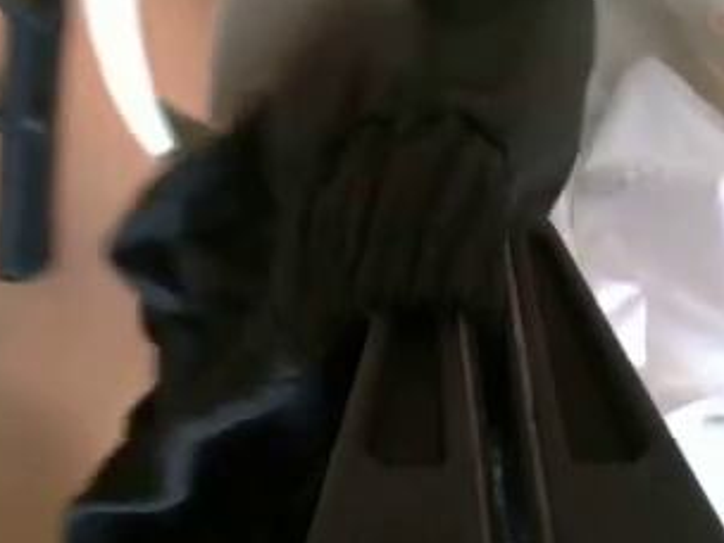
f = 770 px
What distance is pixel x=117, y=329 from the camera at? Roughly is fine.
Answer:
63 centimeters.
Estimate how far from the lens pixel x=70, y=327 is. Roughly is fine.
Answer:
63 centimeters.
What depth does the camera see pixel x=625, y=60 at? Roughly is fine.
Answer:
58 centimeters.
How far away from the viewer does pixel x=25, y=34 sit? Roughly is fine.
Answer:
57 centimeters.
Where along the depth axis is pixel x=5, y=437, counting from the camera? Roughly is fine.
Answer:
63 centimeters.
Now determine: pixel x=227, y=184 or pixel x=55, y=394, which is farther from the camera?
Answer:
Pixel x=55, y=394.
